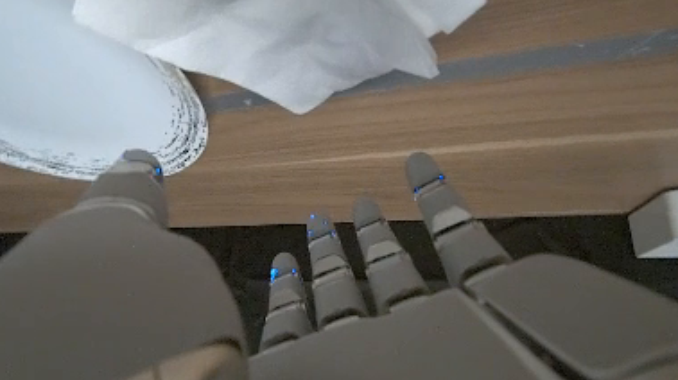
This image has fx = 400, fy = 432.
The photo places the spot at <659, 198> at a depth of 454 mm.
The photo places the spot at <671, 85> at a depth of 294 mm.
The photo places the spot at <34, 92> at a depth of 271 mm.
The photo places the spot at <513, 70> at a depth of 277 mm.
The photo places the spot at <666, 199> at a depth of 444 mm.
